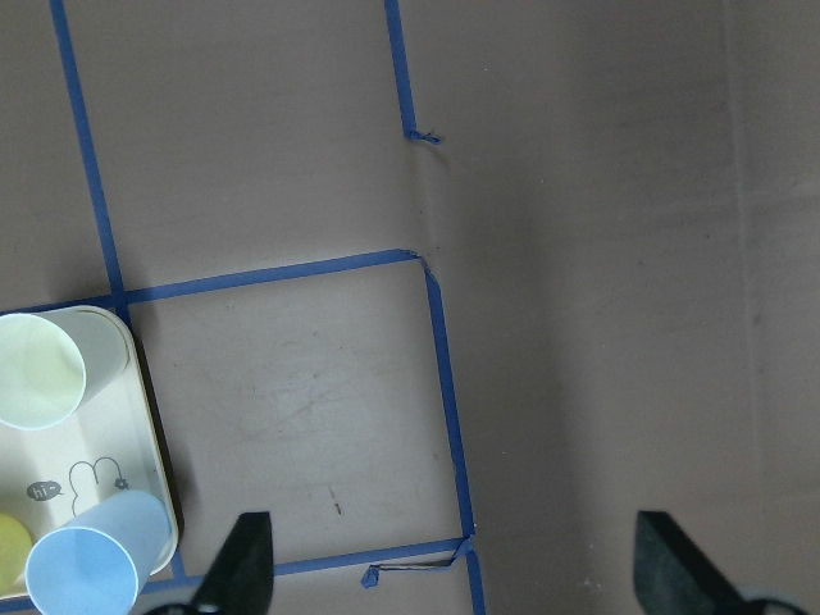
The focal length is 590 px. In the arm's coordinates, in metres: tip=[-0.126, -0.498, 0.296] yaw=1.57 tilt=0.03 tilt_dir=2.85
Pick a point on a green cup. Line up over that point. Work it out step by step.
Green cup: pixel (40, 372)
Where the gripper would land: (429, 350)
Offset right in the picture ~ -0.298 m
Offset up in the picture ~ -0.007 m
Picture right, in the arm's axes = (cos(yaw), sin(yaw)) = (cos(1.57), sin(1.57)) = (0.001, 1.000)
Picture up, in the arm's axes = (-sin(yaw), cos(yaw)) = (-1.000, 0.001)
Move = offset right * picture right + offset up * picture up = -0.298 * (0.001, 1.000) + (-0.007) * (-1.000, 0.001) = (0.007, -0.298) m
Goal = tip + move = (-0.126, -0.498) + (0.007, -0.298) = (-0.119, -0.796) m
Length of the move = sqrt(0.007**2 + (-0.298)**2) = 0.298 m
Lined up to begin with (within 0.02 m)? 0.298 >= 0.02, so no
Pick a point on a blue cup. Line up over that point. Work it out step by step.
Blue cup: pixel (96, 564)
Where the gripper would land: (429, 350)
Offset right in the picture ~ -0.259 m
Offset up in the picture ~ -0.155 m
Picture right, in the arm's axes = (cos(yaw), sin(yaw)) = (cos(1.57), sin(1.57)) = (0.001, 1.000)
Picture up, in the arm's axes = (-sin(yaw), cos(yaw)) = (-1.000, 0.001)
Move = offset right * picture right + offset up * picture up = -0.259 * (0.001, 1.000) + (-0.155) * (-1.000, 0.001) = (0.155, -0.259) m
Goal = tip + move = (-0.126, -0.498) + (0.155, -0.259) = (0.029, -0.757) m
Length of the move = sqrt(0.155**2 + (-0.259)**2) = 0.302 m
Lined up to begin with (within 0.02 m)? 0.302 >= 0.02, so no
